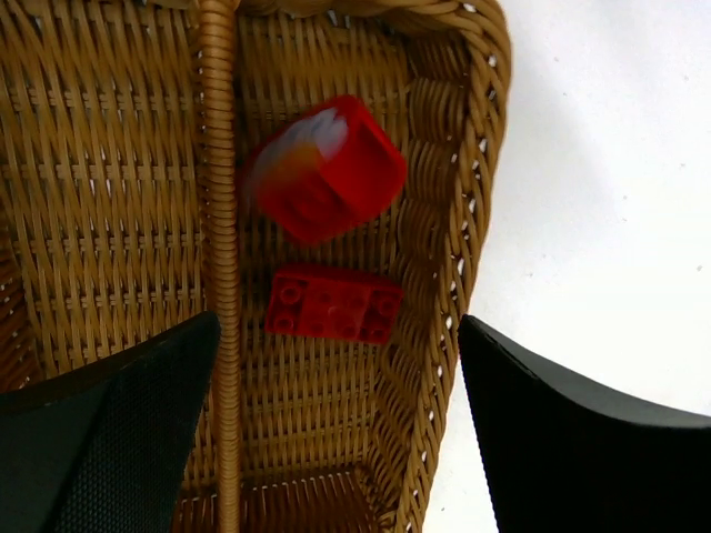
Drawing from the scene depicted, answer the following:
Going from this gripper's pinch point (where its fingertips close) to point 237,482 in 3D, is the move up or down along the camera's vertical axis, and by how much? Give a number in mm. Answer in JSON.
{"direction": "down", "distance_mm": 80}

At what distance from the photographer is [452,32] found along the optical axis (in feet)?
0.495

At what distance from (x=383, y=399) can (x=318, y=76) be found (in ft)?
0.576

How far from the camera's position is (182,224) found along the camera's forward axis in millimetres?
197

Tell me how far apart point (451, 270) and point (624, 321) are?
210 millimetres

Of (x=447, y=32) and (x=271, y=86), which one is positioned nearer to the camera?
(x=447, y=32)

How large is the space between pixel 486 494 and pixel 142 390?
33.9cm

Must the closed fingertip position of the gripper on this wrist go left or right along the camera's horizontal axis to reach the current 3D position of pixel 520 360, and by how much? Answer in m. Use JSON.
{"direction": "right", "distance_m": 0.045}

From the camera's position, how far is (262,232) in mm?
209

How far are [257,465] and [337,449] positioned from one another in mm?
50

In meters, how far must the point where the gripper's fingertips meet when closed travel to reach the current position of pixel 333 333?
0.064

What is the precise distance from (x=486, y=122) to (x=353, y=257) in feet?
0.310

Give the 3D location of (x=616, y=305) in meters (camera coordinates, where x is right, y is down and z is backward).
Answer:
(0.187, 0.026, -0.307)

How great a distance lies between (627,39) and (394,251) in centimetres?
16.6

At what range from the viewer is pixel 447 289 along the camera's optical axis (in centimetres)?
18.8

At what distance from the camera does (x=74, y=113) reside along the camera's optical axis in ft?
0.554

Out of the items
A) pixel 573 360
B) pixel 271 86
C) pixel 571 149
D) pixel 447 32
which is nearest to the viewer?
pixel 447 32

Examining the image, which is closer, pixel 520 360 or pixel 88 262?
pixel 520 360

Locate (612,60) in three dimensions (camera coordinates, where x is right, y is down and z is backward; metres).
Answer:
(0.138, -0.112, -0.230)

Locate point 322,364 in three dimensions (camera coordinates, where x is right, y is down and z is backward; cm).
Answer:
(-1.8, 5.4, -24.7)

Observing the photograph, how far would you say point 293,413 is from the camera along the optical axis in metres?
0.256

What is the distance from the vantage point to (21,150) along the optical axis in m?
0.168

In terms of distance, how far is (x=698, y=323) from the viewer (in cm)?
34.2

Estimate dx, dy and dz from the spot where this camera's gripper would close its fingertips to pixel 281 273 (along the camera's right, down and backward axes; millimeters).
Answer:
(-27, -16, -49)

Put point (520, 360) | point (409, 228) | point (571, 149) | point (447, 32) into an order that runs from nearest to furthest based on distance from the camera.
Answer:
point (520, 360), point (447, 32), point (409, 228), point (571, 149)

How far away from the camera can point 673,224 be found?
0.292 metres

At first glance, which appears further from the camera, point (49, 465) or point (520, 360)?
point (520, 360)
